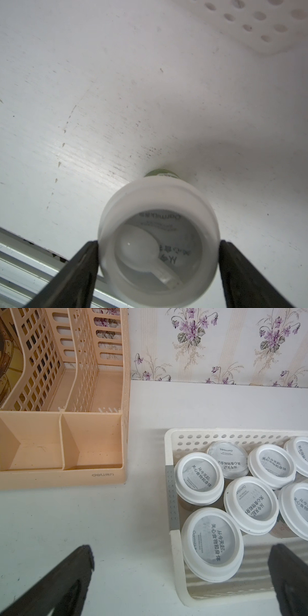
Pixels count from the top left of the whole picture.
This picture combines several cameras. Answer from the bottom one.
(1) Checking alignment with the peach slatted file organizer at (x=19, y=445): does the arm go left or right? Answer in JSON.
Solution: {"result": "left"}
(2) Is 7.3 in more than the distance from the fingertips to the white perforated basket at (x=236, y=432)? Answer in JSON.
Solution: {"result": false}
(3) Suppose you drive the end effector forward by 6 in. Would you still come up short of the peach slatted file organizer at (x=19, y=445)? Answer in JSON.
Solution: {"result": true}
